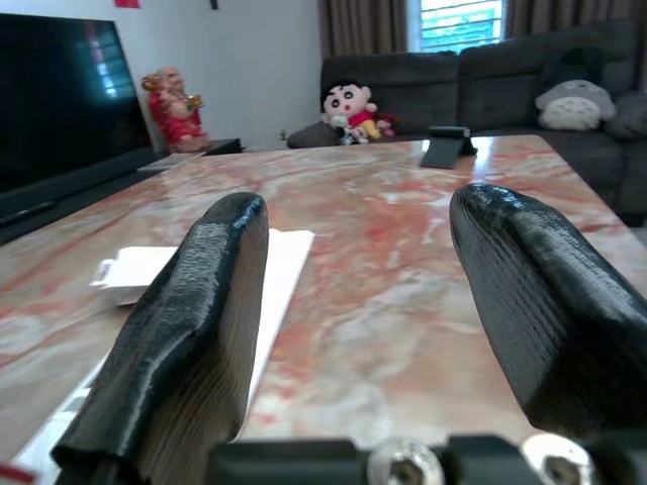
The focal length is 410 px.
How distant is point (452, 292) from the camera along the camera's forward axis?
37.5 cm

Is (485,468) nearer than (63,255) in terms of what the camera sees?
Yes

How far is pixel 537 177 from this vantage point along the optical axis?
633 mm

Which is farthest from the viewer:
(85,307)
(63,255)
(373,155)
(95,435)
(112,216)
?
(373,155)

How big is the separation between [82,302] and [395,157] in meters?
0.63

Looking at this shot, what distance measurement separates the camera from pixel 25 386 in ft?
1.11

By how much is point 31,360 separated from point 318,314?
0.26 meters

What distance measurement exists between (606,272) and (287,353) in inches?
11.56

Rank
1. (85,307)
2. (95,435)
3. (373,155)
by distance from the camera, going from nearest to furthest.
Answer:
(95,435)
(85,307)
(373,155)

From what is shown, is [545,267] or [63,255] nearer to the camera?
[545,267]

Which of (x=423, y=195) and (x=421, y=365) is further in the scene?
(x=423, y=195)

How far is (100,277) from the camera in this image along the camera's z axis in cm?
44.7

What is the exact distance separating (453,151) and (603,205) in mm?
282

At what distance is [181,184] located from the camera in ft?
2.93

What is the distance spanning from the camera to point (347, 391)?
0.28 meters

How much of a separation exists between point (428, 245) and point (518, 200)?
15.82 inches

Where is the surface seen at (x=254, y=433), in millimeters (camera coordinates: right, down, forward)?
(-41, 127, 263)

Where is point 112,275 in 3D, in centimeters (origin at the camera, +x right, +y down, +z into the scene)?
(-22.0, 4.2, 44.1)

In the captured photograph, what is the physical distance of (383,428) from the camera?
9.96 inches

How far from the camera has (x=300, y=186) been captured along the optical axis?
74.5 cm

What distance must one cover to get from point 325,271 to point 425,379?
18.3 cm

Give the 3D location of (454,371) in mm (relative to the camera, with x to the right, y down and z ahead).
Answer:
(97, 95, 288)

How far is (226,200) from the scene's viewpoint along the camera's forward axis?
0.09 m
